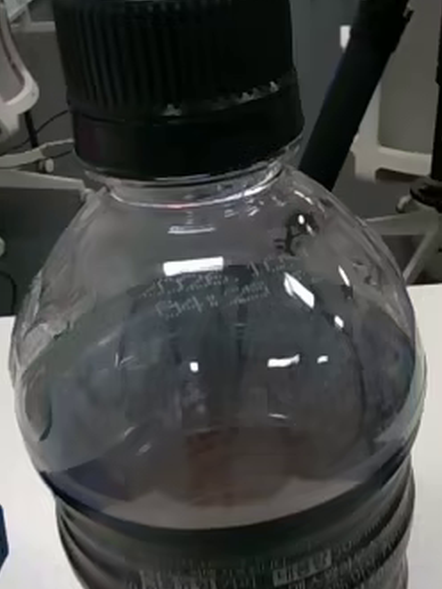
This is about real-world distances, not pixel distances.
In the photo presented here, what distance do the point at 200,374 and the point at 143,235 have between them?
0.019m

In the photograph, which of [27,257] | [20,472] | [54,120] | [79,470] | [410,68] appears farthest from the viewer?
[54,120]

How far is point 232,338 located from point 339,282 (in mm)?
18

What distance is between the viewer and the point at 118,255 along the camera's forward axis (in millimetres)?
93

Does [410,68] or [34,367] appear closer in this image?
[34,367]

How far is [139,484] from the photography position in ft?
0.305

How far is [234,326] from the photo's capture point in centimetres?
9.0

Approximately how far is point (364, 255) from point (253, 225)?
2.0 cm

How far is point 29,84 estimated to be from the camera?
92.05 inches

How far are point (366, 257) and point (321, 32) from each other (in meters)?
4.634

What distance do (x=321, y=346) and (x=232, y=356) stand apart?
0.012 m

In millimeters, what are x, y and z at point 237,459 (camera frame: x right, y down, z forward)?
(2, 22, 90)

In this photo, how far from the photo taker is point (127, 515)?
0.313 feet

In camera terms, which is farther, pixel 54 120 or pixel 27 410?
pixel 54 120

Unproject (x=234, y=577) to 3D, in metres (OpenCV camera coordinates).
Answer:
(0.002, 0.041, 0.101)

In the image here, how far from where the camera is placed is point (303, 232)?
9.5cm

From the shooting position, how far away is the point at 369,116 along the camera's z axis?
158.4 centimetres

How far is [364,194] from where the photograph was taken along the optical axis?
7.716 ft

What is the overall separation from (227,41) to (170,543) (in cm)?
6.6

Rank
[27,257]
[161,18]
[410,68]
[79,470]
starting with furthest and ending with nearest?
[27,257] → [410,68] → [79,470] → [161,18]

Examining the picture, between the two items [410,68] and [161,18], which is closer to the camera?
[161,18]

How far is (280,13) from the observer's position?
0.086 metres

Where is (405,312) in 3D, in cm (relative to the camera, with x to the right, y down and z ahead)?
(2.9, 0.3, 10.7)
